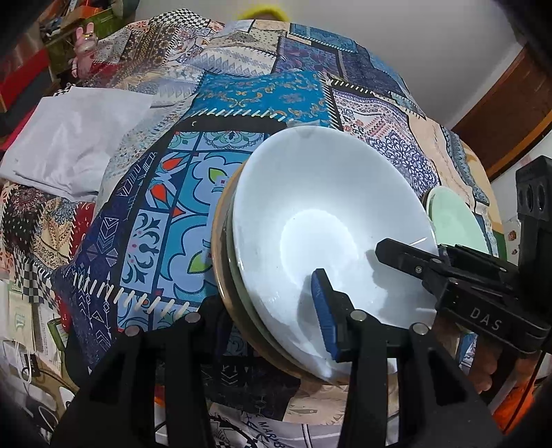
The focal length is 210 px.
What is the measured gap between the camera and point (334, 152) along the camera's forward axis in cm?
13.2

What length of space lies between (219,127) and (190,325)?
18.4 centimetres

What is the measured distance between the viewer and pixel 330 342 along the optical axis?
2.74 inches

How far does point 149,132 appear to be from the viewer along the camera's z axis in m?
0.237

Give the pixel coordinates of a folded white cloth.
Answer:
[69,145]

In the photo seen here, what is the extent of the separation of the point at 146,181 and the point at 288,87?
0.221 metres

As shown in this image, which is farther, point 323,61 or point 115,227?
point 323,61

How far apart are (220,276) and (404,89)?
842mm

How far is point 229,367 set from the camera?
106mm

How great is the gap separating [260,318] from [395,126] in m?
0.330

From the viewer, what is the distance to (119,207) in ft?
0.448

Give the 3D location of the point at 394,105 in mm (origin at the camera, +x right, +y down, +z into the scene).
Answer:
(221, -219, 306)

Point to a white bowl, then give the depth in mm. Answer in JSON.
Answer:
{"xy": [311, 193], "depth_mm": 142}

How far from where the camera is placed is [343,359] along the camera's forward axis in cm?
6.2

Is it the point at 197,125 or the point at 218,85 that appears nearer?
the point at 197,125

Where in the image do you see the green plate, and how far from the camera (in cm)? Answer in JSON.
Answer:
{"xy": [452, 221], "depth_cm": 21.0}

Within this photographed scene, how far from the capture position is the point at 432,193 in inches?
7.77

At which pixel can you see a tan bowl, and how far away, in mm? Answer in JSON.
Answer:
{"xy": [221, 248], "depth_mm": 90}

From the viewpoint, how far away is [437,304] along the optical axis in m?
0.080

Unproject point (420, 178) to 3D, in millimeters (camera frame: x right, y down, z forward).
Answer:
(189, -58, 229)

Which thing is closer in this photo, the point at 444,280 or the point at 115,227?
the point at 444,280
